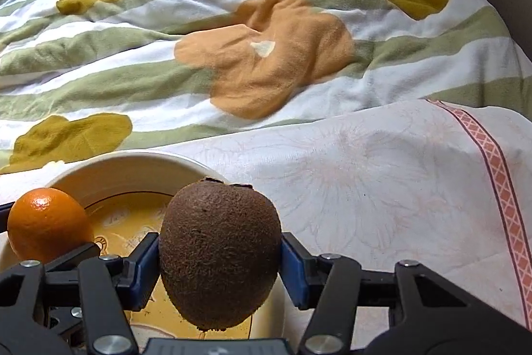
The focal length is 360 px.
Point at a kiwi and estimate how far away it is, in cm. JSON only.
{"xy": [220, 234], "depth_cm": 11.7}
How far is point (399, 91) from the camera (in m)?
0.456
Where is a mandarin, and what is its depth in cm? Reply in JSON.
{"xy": [48, 223], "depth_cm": 18.5}
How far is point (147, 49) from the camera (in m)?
0.598
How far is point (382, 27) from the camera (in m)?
0.522
